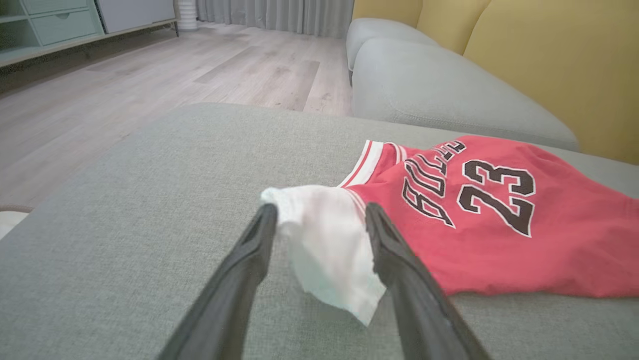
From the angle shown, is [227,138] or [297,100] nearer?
[227,138]

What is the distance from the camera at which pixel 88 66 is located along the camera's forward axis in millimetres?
1529

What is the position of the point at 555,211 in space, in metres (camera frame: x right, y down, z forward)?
(0.264, 0.024, 0.262)

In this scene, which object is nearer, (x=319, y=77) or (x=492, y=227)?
(x=492, y=227)

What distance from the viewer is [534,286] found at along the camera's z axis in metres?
0.194

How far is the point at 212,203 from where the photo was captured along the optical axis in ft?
0.800

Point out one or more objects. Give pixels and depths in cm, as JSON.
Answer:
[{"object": "sleeve", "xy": [363, 167], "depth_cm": 28.6}]

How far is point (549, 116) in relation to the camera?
26.32 inches

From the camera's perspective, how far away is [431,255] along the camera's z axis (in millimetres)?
212

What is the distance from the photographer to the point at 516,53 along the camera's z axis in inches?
37.81

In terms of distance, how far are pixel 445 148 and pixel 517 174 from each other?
3.41 inches

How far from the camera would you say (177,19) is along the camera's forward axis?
7.690 ft

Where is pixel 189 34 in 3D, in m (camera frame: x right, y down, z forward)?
(-1.361, -1.635, 2.495)

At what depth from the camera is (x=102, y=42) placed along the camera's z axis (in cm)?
196.0

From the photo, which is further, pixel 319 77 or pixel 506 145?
pixel 319 77

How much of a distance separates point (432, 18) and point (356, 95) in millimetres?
1482

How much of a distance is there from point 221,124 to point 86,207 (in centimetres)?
20.1

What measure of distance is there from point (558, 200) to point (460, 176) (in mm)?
117
